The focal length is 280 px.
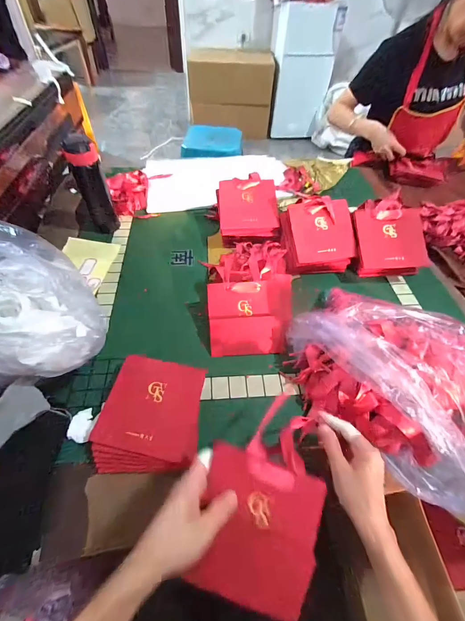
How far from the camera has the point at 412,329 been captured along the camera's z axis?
0.433 meters

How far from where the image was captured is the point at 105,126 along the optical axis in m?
2.091

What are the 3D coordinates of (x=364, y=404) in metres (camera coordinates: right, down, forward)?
(0.191, 0.135, 0.411)

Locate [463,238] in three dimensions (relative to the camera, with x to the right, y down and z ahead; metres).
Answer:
(0.581, -0.182, 0.708)

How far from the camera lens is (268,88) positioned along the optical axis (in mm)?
1983

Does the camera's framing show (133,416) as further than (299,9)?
No

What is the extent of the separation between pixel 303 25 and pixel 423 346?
210.1cm

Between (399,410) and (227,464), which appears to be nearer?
(227,464)

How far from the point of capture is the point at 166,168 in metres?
0.887

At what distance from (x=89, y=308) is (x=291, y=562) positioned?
0.427 metres

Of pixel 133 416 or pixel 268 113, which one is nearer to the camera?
pixel 133 416

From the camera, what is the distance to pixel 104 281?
613 millimetres

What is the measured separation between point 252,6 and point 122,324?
2283 mm

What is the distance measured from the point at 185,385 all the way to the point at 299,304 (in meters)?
0.310

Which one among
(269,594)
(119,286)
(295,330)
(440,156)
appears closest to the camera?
(269,594)

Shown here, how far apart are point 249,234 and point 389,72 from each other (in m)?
0.831

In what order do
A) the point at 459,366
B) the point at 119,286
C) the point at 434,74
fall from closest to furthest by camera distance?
the point at 459,366, the point at 119,286, the point at 434,74

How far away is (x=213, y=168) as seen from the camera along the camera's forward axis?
2.986 feet

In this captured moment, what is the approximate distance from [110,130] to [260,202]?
2081 mm

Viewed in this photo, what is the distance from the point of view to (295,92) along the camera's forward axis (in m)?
1.879

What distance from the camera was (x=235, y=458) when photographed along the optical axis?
344 millimetres

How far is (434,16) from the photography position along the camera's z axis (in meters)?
0.790

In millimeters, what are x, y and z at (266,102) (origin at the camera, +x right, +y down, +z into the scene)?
(249, -1526, 2024)
